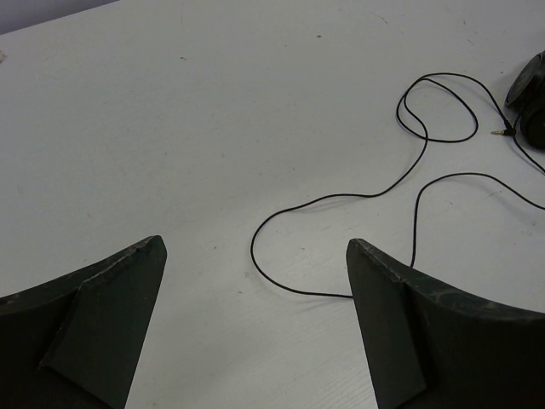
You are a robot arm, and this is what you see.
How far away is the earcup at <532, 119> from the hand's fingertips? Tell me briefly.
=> The fingertips are 0.427 m from the earcup at <532, 119>.
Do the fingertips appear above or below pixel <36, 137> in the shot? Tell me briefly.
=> In the shot, the fingertips are below pixel <36, 137>.
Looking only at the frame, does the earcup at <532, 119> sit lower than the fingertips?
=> No.
